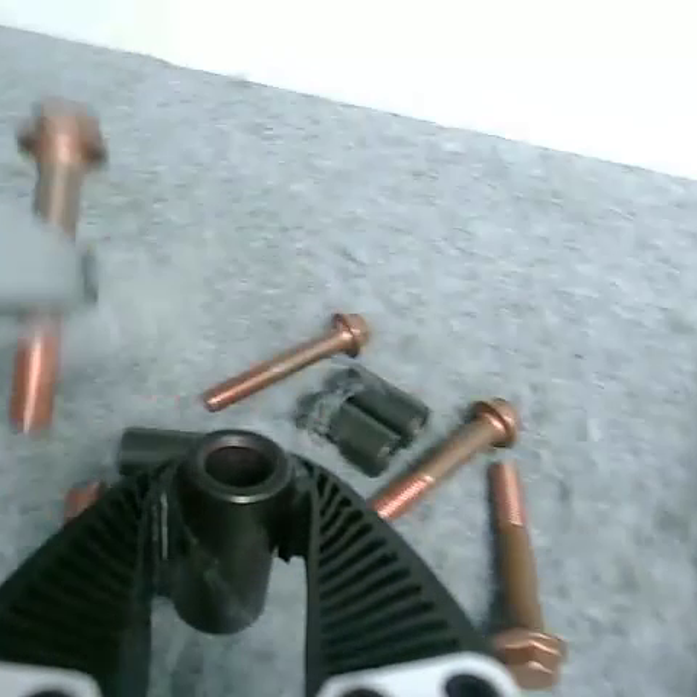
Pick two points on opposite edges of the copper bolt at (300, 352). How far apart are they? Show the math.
Actual size ≈ 7.1 cm
Endpoints: (206, 390), (368, 325)
Apparent size = √((368 − 206)² + (390 − 325)²) = 175 px
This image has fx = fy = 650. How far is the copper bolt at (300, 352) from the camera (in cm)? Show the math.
Depth = focal length × actual size / apparent size = 650 × 7.1 / 175 = 26.4 cm
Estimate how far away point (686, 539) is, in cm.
21.8
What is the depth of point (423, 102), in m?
0.427
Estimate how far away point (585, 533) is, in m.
0.218
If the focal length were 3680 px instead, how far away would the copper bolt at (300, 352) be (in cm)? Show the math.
Depth = focal length × actual size / apparent size = 3680 × 7.1 / 175 = 149.3 cm
